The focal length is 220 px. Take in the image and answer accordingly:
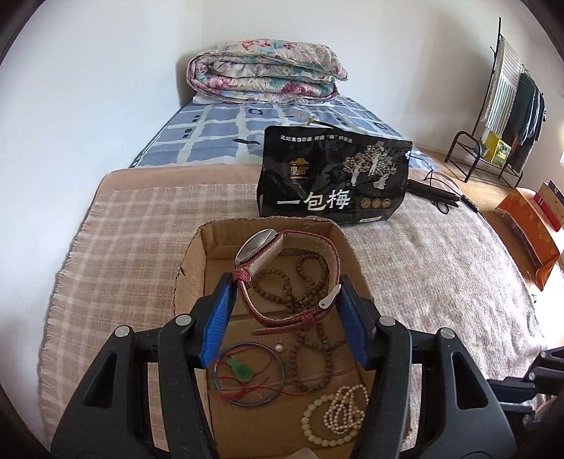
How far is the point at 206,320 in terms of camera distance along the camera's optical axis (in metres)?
0.077

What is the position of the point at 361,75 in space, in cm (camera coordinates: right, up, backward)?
(56.3, 105.8, -122.9)

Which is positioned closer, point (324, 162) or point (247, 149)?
point (324, 162)

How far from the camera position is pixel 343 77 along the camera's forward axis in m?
0.849

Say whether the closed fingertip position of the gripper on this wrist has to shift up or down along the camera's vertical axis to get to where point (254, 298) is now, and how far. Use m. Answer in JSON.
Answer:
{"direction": "down", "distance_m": 0.050}

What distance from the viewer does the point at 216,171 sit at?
1.357 ft

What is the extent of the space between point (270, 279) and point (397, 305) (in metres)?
0.173

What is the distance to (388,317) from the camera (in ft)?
0.248

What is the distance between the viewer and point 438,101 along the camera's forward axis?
134.9 cm

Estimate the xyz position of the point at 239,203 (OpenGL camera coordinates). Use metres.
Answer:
(-0.072, 0.032, -0.354)

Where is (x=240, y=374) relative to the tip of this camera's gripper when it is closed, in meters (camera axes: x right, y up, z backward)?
(-0.041, -0.112, -0.039)

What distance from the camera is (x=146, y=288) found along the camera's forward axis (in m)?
0.224

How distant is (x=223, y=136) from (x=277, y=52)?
52.1 centimetres

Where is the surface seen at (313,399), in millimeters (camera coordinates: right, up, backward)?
(29, -170, -156)

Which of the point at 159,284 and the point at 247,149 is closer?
the point at 159,284

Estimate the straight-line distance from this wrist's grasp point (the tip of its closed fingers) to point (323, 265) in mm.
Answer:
151

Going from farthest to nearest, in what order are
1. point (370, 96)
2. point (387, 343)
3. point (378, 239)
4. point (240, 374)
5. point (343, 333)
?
point (370, 96) → point (378, 239) → point (343, 333) → point (240, 374) → point (387, 343)

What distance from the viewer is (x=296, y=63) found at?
0.764m

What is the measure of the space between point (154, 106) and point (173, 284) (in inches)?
25.55

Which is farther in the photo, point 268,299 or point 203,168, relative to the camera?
point 203,168

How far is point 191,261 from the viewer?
210 millimetres

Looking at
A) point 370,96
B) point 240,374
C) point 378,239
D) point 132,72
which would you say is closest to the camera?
point 240,374

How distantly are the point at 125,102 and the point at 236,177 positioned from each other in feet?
1.259

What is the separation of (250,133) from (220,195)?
0.310 meters

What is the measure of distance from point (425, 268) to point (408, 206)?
0.164 meters

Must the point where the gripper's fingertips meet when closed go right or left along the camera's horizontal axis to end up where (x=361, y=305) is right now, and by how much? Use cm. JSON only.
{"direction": "right", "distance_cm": 3.5}

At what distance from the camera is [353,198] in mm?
314
